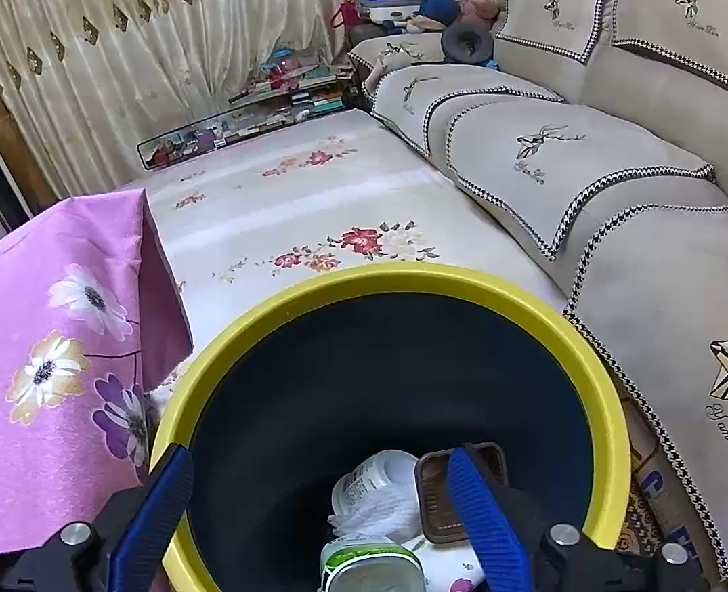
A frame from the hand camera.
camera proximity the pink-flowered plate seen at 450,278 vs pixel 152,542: Not in frame
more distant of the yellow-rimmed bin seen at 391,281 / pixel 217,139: Pixel 217,139
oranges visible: No
